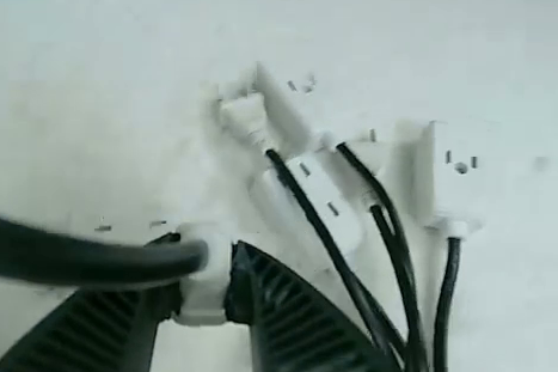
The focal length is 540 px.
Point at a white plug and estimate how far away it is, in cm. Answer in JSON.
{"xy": [451, 169], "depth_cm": 23.7}
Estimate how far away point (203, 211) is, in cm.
23.5
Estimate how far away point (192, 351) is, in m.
0.206
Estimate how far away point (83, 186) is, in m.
0.234
